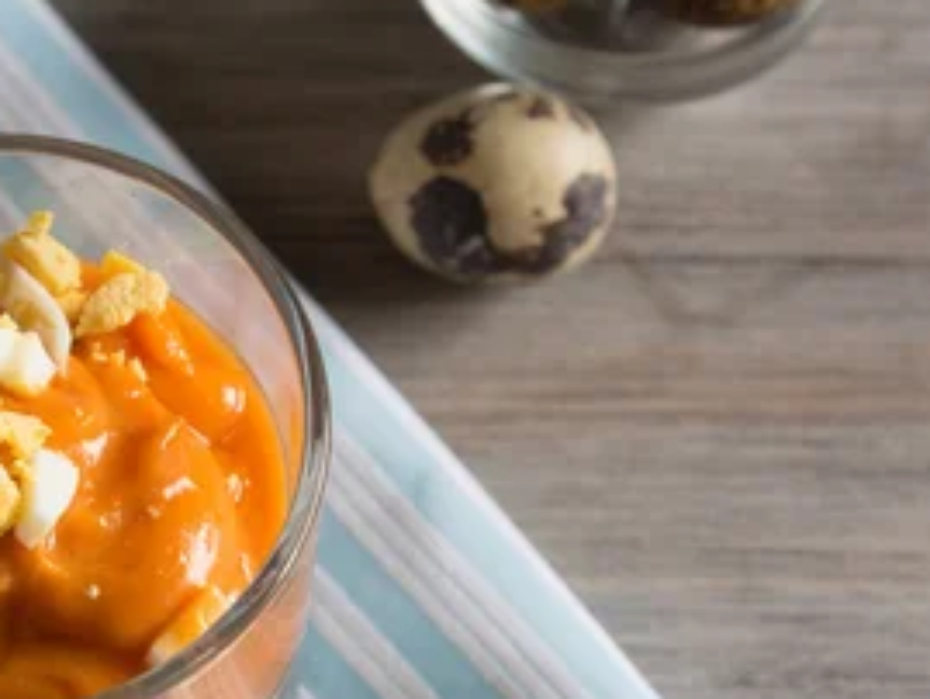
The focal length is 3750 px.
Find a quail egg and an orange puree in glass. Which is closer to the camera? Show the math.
Quail egg: pixel (496, 185), depth: about 49.9 cm
Orange puree in glass: pixel (12, 593), depth: about 41.0 cm
Depths: 41.0 < 49.9
Closer: orange puree in glass
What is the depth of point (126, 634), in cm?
40.8
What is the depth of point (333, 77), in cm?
53.8
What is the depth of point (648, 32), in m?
0.541
